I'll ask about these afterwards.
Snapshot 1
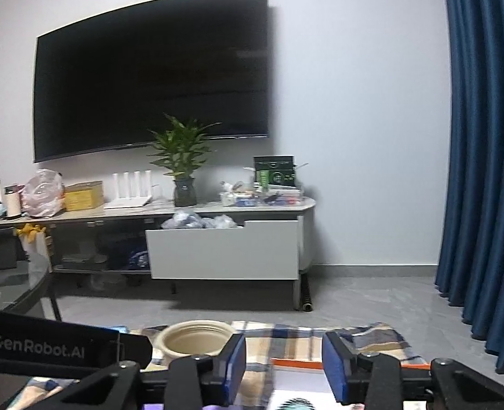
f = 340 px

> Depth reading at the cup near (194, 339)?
0.36 m.
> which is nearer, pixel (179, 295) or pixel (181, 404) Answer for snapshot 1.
Pixel (181, 404).
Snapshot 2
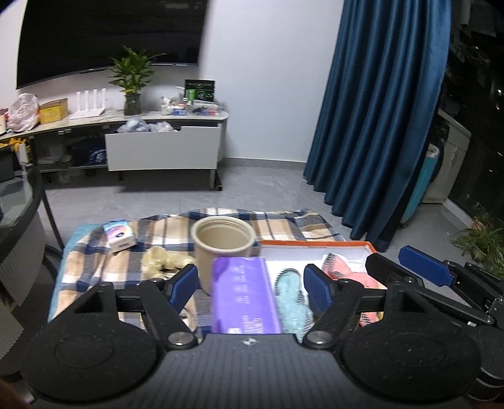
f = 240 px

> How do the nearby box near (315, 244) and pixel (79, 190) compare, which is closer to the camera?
The nearby box near (315, 244).
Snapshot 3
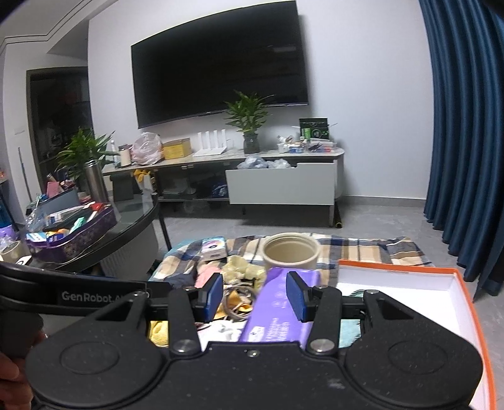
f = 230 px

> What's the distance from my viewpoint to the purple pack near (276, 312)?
0.22 m.
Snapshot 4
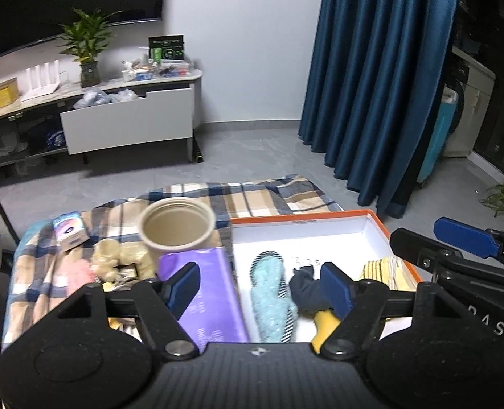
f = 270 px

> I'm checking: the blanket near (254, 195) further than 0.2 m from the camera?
Yes.
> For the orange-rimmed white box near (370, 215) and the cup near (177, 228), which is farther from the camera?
The orange-rimmed white box.
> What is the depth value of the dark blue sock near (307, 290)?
0.27 m.
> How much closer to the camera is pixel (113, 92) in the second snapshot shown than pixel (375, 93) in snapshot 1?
0.35 m.
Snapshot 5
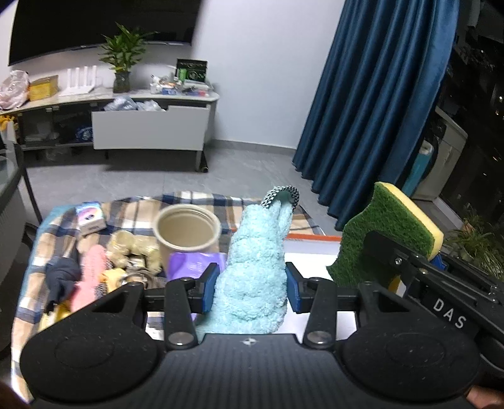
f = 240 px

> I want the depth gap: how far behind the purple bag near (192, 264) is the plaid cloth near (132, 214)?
0.15 m.
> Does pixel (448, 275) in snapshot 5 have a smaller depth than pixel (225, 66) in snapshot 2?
Yes.
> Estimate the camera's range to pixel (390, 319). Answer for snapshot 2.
0.06 m.
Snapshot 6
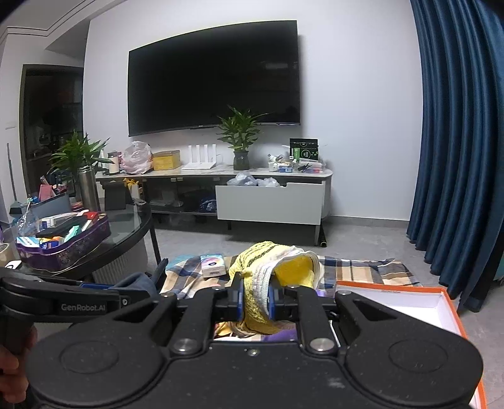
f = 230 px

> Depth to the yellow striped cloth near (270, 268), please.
0.12 m.
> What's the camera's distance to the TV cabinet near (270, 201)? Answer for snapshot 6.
1.22 m.
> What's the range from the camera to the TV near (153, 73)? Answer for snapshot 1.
1.52 m.
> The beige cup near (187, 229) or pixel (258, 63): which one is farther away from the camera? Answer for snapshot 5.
Pixel (258, 63).
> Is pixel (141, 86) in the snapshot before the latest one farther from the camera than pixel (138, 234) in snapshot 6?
Yes.
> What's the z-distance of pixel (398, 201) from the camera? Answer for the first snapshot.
1.54 m.
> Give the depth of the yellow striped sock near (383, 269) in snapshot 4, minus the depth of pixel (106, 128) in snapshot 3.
-1.52 m.
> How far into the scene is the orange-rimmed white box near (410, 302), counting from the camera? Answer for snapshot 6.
0.34 m.
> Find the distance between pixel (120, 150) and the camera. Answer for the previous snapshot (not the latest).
1.31 m.
